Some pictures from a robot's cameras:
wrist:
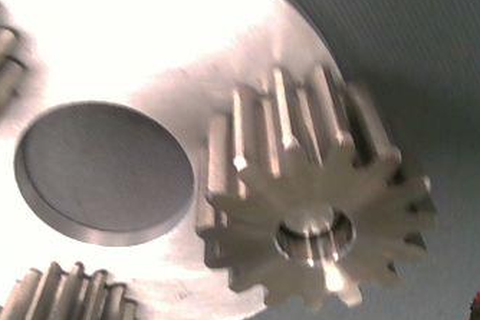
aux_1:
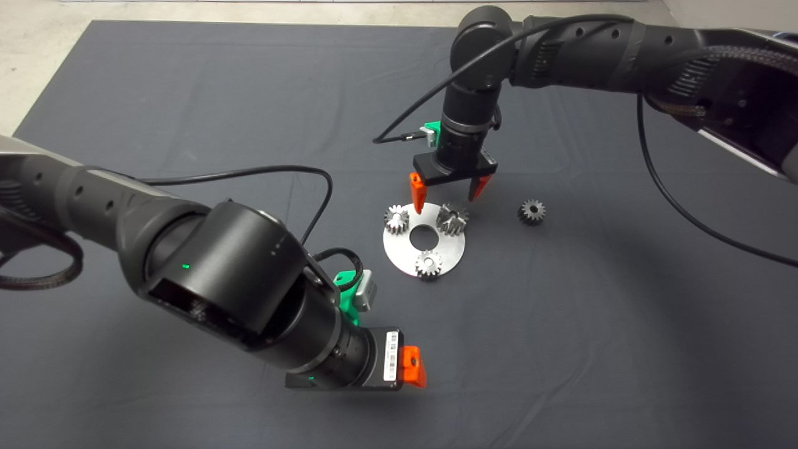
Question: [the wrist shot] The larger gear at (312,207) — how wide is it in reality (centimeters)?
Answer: ~4.7 cm

